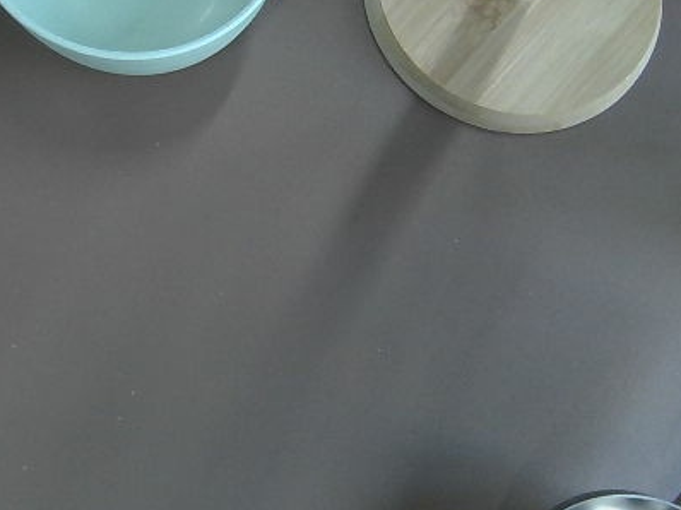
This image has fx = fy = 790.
distance the spot at [628, 485] and the spot at [65, 336]
(Unit: inches) 10.2 inches.
distance from the spot at [115, 320] to the spot at [100, 178] (inches)? 2.6 inches.
Say how far the spot at [100, 23] is from the spot at [238, 106]. (Unit: inches) 3.0 inches.
i need the depth for the spot at [100, 178]
(Unit: inches) 14.1 inches.
